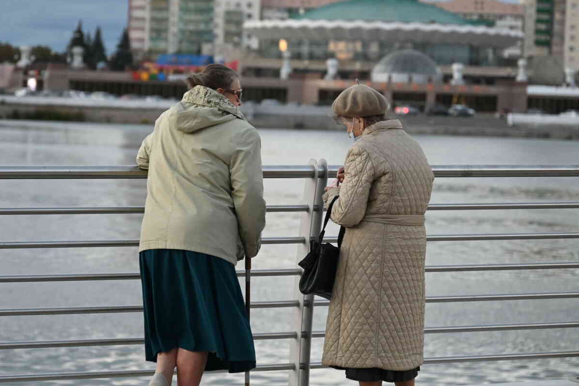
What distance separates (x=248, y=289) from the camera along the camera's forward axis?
16.9 feet

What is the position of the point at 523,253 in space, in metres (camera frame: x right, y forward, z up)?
(4.63, 22.78, -1.19)

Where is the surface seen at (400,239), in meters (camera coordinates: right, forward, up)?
(0.48, 4.93, -0.20)

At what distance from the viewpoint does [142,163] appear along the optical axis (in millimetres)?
5067

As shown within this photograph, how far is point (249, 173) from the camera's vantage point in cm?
480

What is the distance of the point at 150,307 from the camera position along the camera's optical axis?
16.3ft

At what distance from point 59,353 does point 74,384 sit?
57.4 inches

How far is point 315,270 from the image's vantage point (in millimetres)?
4986

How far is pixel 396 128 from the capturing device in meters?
4.98

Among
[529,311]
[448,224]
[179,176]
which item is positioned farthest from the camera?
[448,224]

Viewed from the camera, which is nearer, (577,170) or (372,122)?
(372,122)

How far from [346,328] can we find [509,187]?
41.3 m

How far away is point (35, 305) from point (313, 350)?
4.00m

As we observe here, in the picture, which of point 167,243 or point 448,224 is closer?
point 167,243

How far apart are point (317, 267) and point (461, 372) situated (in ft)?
20.3

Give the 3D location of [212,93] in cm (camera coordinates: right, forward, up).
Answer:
(-33, 487, 42)

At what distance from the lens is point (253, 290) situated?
15.7 metres

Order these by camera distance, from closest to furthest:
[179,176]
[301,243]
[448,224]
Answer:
[179,176], [301,243], [448,224]

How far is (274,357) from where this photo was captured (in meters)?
10.9

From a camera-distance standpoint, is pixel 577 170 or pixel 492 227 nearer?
pixel 577 170

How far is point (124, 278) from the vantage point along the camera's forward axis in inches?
213

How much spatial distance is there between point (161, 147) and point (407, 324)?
4.33 ft

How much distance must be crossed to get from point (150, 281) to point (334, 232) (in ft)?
65.0
